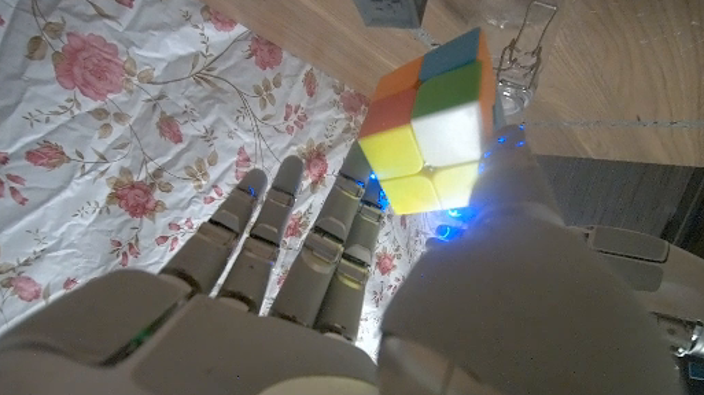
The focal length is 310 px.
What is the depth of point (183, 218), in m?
0.533
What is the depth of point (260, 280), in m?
0.111
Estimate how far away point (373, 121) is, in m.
0.134
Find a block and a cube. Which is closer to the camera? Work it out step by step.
Block: pixel (405, 7), depth ≈ 25.9 cm
Cube: pixel (430, 122), depth ≈ 11.3 cm
Comparison: 11.3 < 25.9
Closer: cube
